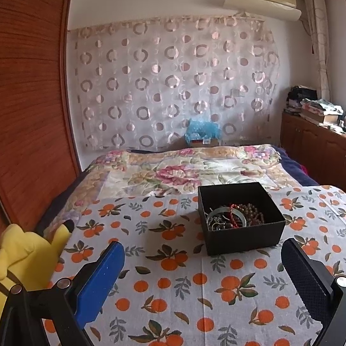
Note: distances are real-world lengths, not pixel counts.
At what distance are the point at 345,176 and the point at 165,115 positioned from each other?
6.059 feet

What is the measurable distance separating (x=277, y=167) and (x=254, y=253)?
108.8 centimetres

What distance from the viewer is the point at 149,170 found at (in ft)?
4.27

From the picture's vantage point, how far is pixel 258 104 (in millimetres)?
1960

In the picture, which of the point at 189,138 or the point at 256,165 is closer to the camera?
the point at 256,165

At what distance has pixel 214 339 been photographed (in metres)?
0.17

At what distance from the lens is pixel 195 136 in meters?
2.07

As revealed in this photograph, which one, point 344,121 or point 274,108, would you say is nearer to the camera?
point 344,121

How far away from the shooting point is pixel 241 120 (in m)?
2.06

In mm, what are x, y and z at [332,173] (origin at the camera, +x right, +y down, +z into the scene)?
(1339, -20, 1245)

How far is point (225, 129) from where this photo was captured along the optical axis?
2124 mm

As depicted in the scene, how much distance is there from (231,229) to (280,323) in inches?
6.08

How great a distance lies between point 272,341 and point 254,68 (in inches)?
89.55

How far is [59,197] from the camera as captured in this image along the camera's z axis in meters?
0.94

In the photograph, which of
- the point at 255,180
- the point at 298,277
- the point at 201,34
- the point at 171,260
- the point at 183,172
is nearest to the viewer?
the point at 298,277

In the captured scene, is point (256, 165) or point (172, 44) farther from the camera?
point (172, 44)

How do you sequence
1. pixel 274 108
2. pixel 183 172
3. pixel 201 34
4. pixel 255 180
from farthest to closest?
1. pixel 274 108
2. pixel 201 34
3. pixel 183 172
4. pixel 255 180

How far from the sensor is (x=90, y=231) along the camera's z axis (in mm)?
363

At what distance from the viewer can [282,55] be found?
5.585ft

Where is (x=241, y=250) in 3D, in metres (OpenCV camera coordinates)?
(0.110, 0.127, 0.286)

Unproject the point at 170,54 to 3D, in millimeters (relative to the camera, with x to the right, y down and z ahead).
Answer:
(-68, -1245, 1783)

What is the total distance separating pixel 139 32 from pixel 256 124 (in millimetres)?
1688

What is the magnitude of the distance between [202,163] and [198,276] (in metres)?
1.11
